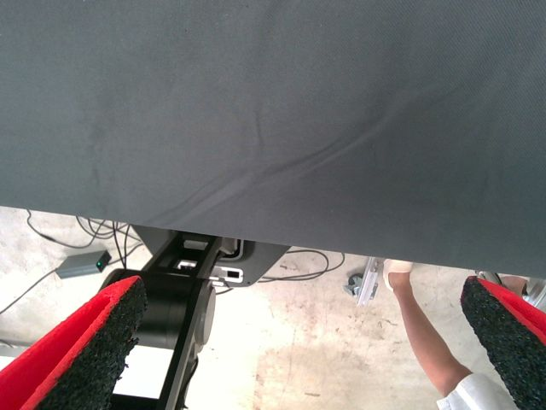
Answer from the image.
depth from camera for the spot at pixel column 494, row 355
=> 8 cm
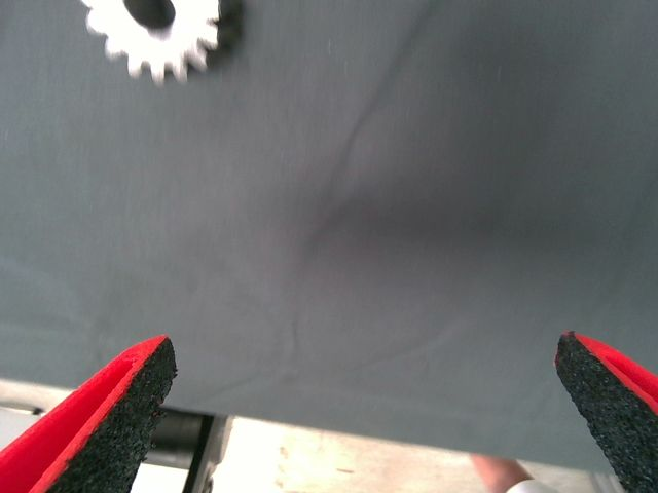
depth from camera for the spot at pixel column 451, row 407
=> 25 cm
